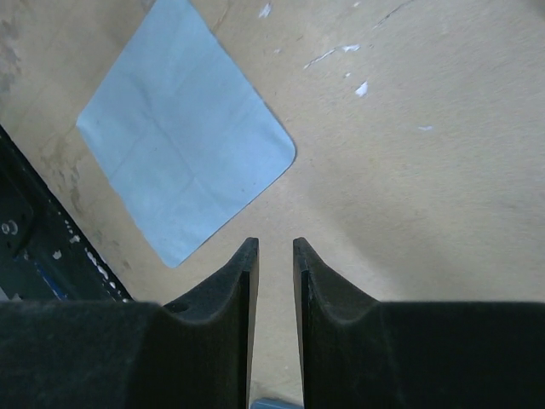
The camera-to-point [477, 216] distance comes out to 16.1 cm.
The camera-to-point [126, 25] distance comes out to 22.5 cm.
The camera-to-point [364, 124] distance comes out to 17.5 cm.
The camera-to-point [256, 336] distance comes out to 22.7 cm.
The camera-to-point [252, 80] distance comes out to 19.6 cm.
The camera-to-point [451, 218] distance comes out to 16.6 cm.
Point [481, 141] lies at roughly 15.5 cm from the camera.
